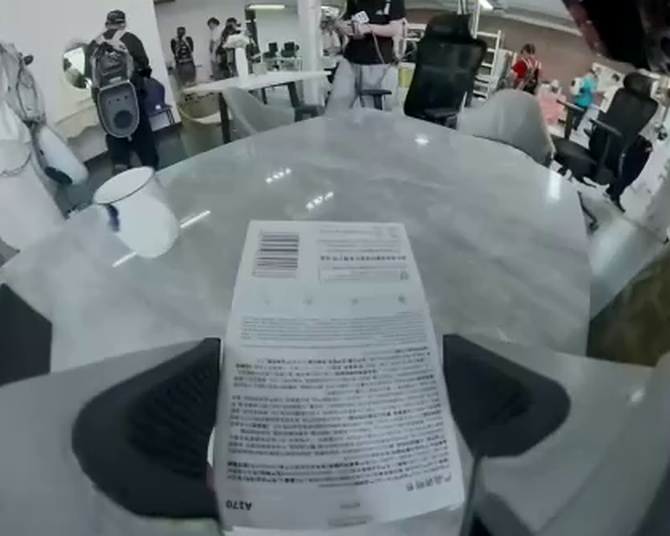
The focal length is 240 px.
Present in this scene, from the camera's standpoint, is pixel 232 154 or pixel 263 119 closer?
pixel 232 154

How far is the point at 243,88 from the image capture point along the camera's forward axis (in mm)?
892

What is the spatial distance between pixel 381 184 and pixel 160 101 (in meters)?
3.547

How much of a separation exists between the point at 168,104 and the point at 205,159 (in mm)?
3327

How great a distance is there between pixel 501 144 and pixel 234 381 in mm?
694

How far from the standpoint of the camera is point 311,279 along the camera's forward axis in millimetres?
244

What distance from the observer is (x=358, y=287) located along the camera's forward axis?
0.777 ft

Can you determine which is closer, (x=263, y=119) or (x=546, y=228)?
(x=546, y=228)

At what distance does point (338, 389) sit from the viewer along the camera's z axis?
179 millimetres

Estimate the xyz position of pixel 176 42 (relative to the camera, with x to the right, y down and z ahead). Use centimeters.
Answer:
(-321.7, -428.5, 296.5)

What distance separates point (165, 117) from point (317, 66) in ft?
7.604

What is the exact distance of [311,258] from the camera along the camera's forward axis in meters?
0.261

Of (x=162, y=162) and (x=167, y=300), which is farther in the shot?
(x=162, y=162)

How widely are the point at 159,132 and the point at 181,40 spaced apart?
2.656 meters

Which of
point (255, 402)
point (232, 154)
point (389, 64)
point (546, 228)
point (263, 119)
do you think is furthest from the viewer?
point (389, 64)

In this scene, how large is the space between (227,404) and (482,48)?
1.660 metres

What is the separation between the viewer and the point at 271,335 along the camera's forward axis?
0.677 ft

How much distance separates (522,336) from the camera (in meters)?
0.194

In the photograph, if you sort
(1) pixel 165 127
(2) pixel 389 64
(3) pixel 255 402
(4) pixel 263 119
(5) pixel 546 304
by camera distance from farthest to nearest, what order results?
(1) pixel 165 127, (2) pixel 389 64, (4) pixel 263 119, (5) pixel 546 304, (3) pixel 255 402

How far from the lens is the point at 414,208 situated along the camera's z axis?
0.314m

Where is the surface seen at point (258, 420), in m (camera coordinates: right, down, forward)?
(-0.055, 0.112, 0.164)

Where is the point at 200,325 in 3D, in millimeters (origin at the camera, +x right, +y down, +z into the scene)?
(-123, 56, 209)

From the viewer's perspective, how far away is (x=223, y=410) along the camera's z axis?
0.166 m
